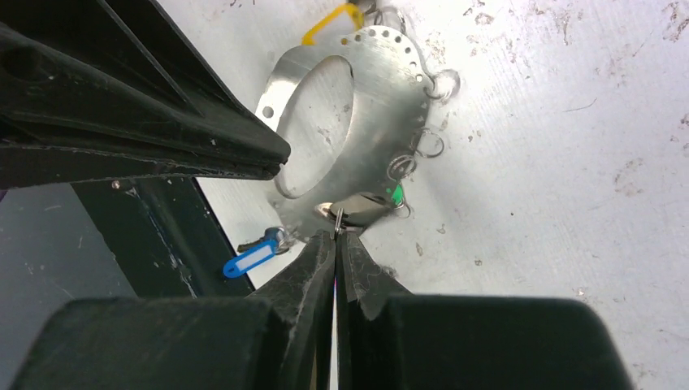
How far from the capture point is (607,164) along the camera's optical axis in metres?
0.228

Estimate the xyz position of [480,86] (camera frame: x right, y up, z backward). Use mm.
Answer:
(93, 72, -235)

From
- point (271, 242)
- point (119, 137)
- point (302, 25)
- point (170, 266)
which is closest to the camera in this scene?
point (119, 137)

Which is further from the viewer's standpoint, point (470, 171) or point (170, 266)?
point (170, 266)

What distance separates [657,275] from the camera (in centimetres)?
23.8

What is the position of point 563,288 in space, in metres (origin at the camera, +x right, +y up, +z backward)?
(0.162, -0.069, -0.256)

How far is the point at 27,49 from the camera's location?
0.077m

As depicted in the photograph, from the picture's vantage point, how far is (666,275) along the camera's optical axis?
23.6 centimetres

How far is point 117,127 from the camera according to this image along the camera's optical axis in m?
0.097

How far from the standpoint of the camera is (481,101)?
0.237 m

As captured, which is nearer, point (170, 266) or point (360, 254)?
point (360, 254)

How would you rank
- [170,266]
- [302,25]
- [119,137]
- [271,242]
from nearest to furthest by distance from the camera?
1. [119,137]
2. [302,25]
3. [271,242]
4. [170,266]

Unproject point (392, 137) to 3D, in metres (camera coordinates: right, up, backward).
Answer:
(0.037, 0.042, -0.259)

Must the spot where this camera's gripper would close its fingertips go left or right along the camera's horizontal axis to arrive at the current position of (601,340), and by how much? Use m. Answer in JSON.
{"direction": "right", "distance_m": 0.026}

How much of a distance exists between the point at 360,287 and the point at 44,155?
0.091 meters

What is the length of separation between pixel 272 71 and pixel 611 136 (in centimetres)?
23.7

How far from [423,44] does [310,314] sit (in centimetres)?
21.8

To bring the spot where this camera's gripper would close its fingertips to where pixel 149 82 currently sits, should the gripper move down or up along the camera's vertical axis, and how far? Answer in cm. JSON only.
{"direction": "up", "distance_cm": 5.5}

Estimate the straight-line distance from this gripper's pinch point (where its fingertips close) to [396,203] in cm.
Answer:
13.1

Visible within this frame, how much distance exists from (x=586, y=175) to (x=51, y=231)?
19.72 inches

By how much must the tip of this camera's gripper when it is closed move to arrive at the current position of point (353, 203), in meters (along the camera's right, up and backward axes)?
(0.012, 0.011, -0.128)

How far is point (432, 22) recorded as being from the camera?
23.2cm

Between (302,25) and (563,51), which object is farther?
(302,25)

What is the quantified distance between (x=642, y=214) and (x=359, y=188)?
0.628 feet

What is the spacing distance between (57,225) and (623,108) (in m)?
0.511

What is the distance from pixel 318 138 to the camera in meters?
0.274

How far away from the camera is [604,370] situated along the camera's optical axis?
1.17 inches
